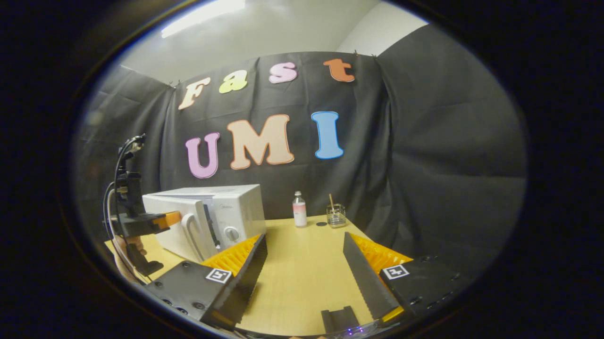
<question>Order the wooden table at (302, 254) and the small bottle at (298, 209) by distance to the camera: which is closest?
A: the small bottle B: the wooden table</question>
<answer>B: the wooden table</answer>
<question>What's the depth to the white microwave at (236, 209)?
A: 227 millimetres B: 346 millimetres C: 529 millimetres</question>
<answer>B: 346 millimetres</answer>
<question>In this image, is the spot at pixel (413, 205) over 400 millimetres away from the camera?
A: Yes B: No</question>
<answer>A: Yes</answer>
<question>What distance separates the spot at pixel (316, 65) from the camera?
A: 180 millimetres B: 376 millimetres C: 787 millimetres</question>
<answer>C: 787 millimetres</answer>
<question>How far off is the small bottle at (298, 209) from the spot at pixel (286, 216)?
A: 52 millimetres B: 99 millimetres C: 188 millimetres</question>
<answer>C: 188 millimetres</answer>
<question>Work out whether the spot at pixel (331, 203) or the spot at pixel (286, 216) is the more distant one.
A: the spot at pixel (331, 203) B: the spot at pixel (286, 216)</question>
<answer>B: the spot at pixel (286, 216)</answer>
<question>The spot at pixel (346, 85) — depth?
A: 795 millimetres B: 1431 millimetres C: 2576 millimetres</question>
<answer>A: 795 millimetres</answer>
